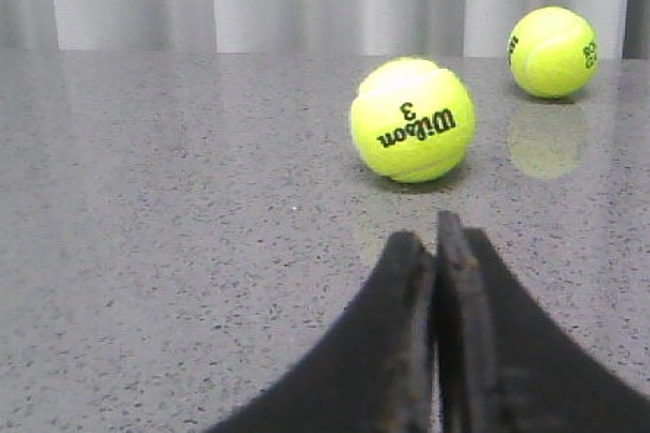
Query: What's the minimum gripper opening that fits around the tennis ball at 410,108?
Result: Close to 6.4 centimetres.
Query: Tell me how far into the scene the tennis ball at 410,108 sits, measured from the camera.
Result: The depth is 36.6 centimetres.
